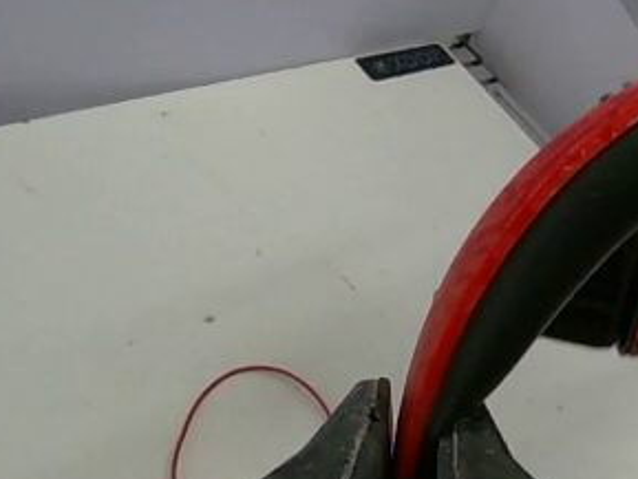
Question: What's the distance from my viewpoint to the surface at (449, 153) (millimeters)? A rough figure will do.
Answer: about 799 mm

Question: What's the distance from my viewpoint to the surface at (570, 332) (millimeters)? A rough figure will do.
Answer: about 377 mm

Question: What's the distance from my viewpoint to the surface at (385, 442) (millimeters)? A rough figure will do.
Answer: about 116 mm

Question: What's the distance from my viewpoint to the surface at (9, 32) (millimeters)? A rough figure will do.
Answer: about 651 mm

